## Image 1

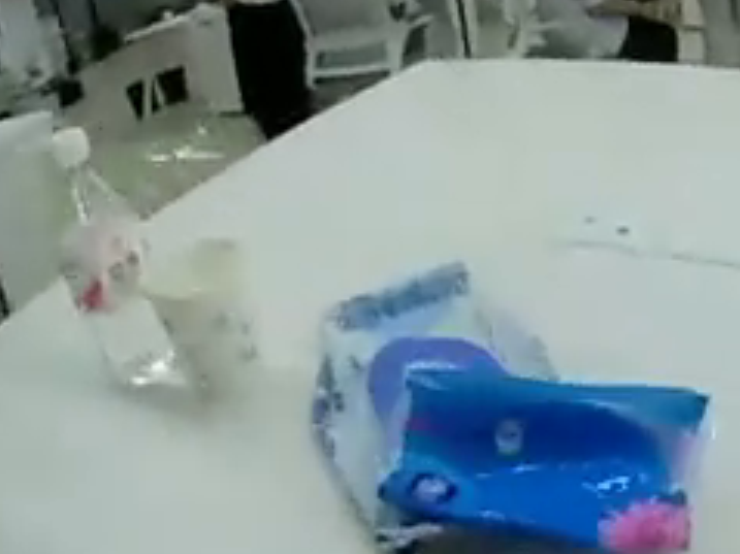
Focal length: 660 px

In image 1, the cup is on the left.
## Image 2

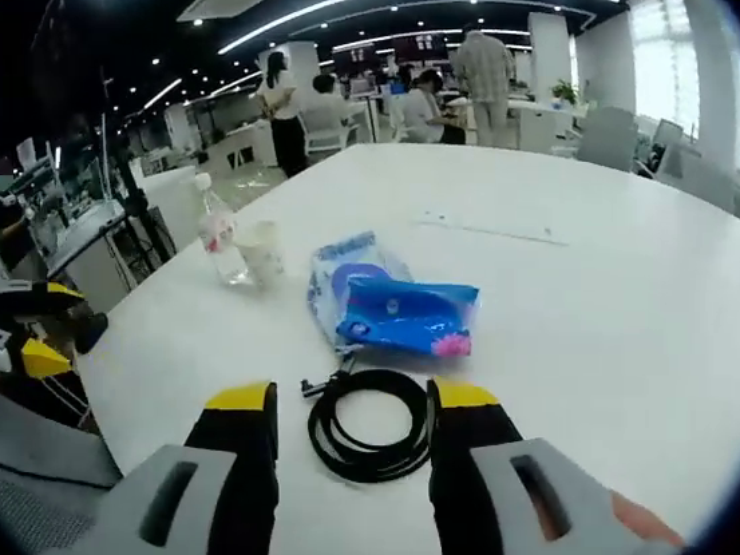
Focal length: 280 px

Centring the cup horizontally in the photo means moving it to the right.
